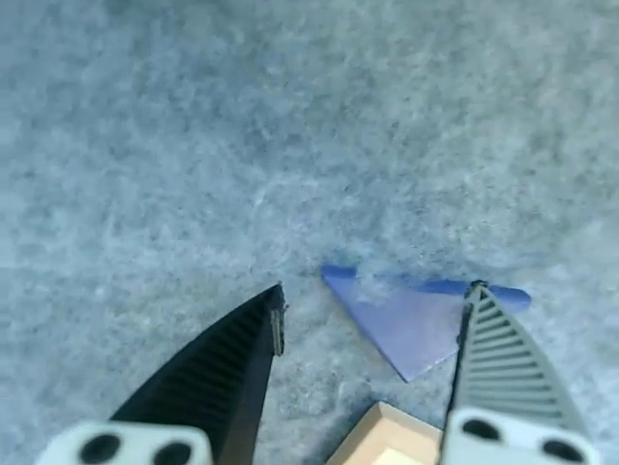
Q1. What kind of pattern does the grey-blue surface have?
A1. Mottled and speckled

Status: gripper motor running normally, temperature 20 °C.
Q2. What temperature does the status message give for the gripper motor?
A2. The gripper motor temperature is 20 °C.

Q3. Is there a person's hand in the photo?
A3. No, there is no hand in view.

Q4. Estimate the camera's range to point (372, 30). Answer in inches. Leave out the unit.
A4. 4.6

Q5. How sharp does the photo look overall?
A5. Somewhat soft and blurry

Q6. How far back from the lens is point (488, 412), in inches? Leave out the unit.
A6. 3.1

